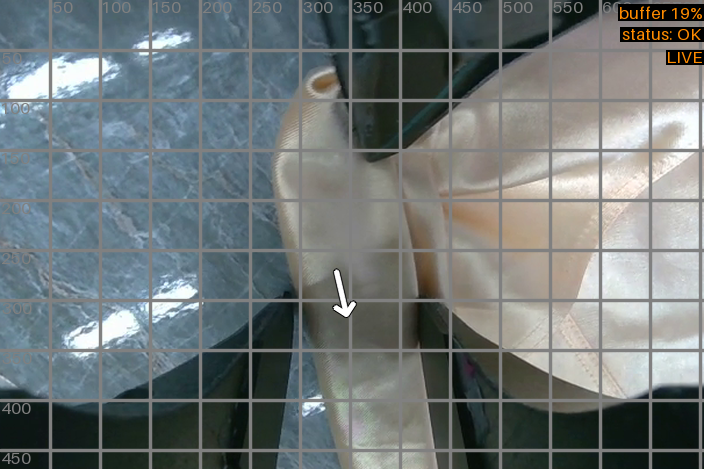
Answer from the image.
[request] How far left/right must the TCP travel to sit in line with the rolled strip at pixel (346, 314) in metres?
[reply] Left by 0.003 m
